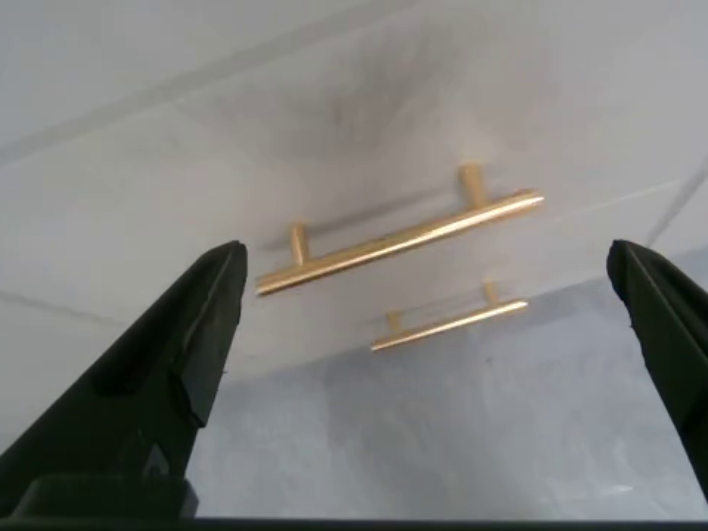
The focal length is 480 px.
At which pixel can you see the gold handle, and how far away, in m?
(396, 245), 0.269 m

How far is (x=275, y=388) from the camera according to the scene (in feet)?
2.330

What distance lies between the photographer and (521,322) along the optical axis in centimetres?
63.7

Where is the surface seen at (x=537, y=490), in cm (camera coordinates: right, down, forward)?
(23.4, 28.7, 59.4)

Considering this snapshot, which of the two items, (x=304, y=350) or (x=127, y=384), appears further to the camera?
(x=304, y=350)

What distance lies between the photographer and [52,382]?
411 millimetres

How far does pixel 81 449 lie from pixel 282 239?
0.715ft

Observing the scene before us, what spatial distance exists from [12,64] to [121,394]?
0.123m

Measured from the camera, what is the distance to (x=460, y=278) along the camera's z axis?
427 millimetres

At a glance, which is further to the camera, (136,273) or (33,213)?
(136,273)

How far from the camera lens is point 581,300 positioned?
618 millimetres

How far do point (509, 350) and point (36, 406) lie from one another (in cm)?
52.9

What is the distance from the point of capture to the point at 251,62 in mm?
168

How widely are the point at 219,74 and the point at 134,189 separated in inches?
2.85

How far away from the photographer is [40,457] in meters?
0.069

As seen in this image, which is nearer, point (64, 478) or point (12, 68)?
point (64, 478)

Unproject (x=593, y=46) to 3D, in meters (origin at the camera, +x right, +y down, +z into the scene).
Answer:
(0.103, -0.095, 0.198)

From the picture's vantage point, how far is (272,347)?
1.625ft
